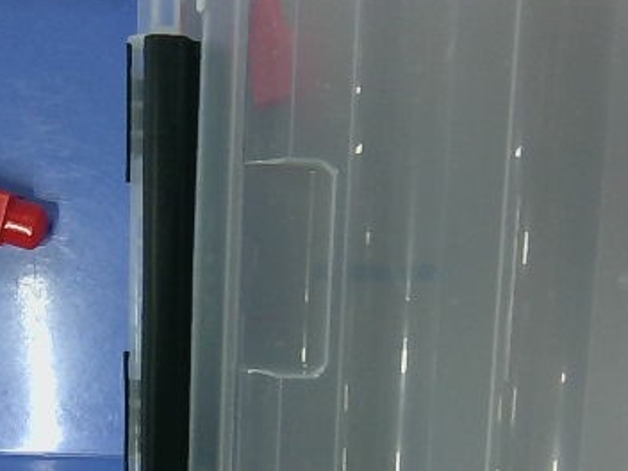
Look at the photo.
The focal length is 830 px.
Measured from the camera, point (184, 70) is 0.31 meters away.
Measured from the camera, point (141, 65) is 0.32 meters away.
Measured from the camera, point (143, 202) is 0.32 meters away.
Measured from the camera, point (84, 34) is 0.48 meters away.
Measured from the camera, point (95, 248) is 0.48 meters away.
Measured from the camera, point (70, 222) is 0.48 meters away.
